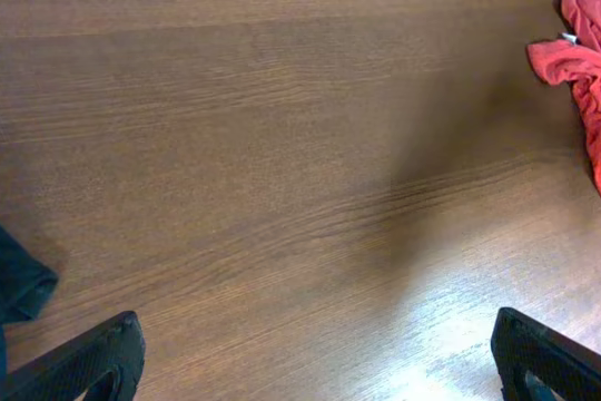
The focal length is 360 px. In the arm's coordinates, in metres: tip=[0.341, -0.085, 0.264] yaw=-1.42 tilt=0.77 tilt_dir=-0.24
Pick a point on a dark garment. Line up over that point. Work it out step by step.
Dark garment: at (9, 282)
Where the gripper would land: (220, 302)
Error right in the image ≈ -0.160 m
Error up in the image ≈ 0.015 m
Image right, in the arm's axes = (cos(yaw), sin(yaw)) = (cos(-1.42), sin(-1.42)) = (0.150, -0.989)
Image up, in the arm's axes = (-sin(yaw), cos(yaw)) = (0.989, 0.150)
Move = error right × image right + error up × image up = -0.160 × (0.150, -0.989) + 0.015 × (0.989, 0.150) = (-0.009, 0.160) m
Target = tip + move = (0.341, -0.085) + (-0.009, 0.160) = (0.332, 0.075) m
Distance to move = √((-0.009)² + 0.160²) = 0.160 m
Lined up before the move (within 0.02 m)? 0.160 ≥ 0.02, so no
